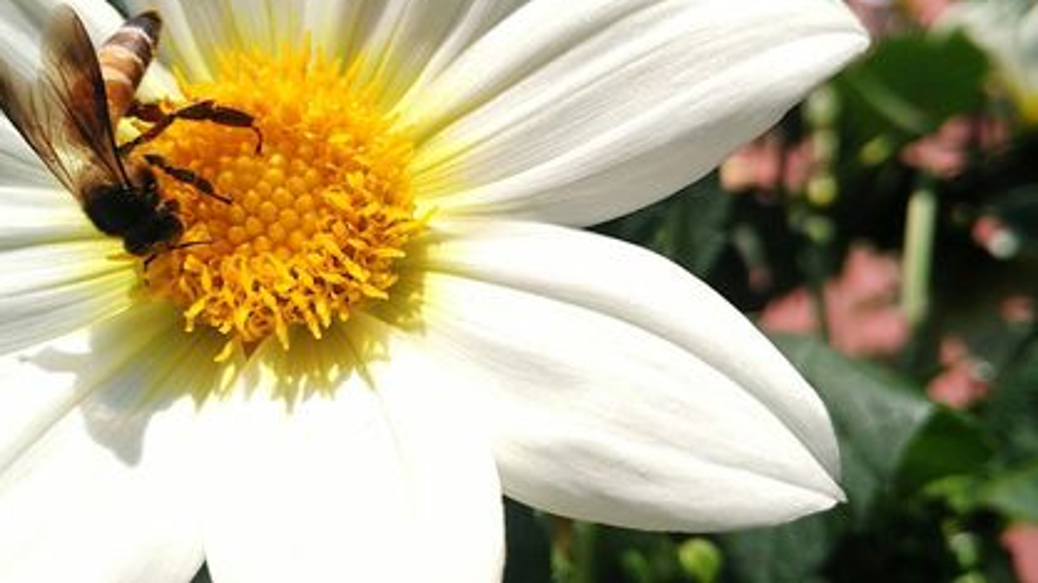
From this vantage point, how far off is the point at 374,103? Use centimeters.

Looks like 16.7 centimeters.

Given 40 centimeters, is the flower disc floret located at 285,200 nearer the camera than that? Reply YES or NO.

YES

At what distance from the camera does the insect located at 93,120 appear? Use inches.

The camera is 6.0 inches from the insect located at 93,120.

